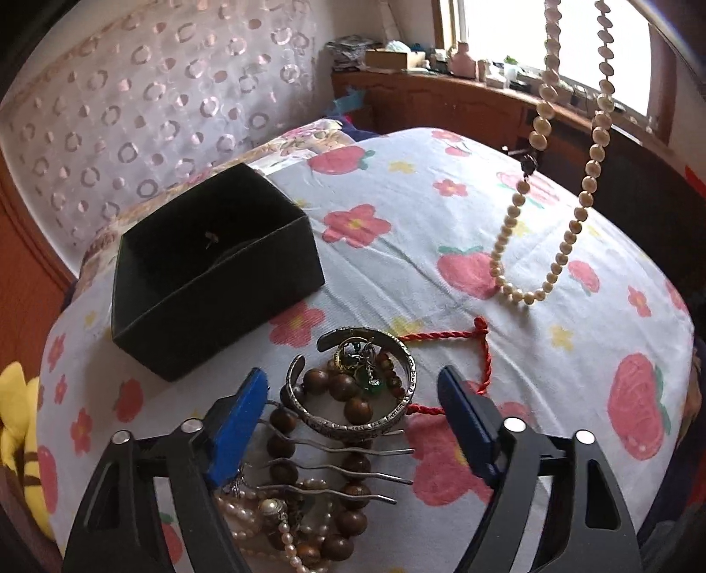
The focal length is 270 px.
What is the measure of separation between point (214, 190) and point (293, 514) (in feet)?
0.774

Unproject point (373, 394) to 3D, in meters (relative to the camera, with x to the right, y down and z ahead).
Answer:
(0.011, 0.047, 0.129)

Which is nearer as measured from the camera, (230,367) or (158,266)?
(230,367)

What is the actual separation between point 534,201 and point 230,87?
1.993m

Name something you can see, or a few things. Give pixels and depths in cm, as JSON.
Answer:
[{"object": "bedsheet", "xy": [573, 335], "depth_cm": 13.3}]

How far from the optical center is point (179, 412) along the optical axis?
0.436ft

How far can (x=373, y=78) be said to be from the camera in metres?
1.335

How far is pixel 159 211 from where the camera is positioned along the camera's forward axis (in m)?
0.178

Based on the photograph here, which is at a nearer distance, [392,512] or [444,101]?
[392,512]

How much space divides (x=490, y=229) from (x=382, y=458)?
0.614 ft

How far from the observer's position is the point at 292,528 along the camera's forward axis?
8.3 cm

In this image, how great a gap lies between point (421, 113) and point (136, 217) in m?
1.578

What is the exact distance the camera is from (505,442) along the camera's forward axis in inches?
2.48

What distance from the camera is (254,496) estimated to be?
0.096 metres

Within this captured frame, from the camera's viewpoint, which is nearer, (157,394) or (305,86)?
(157,394)

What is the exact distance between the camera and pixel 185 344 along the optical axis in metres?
0.135

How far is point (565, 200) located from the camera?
221mm

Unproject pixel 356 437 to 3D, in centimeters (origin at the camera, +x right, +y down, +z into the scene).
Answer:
(0.2, 5.9, 10.6)
